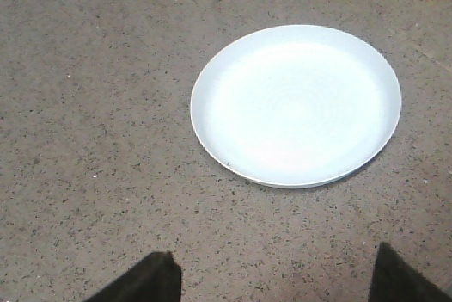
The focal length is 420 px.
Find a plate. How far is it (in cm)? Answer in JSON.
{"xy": [296, 103], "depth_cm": 38.6}
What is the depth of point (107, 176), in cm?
36.3
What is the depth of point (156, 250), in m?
0.32
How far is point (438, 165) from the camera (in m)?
0.34
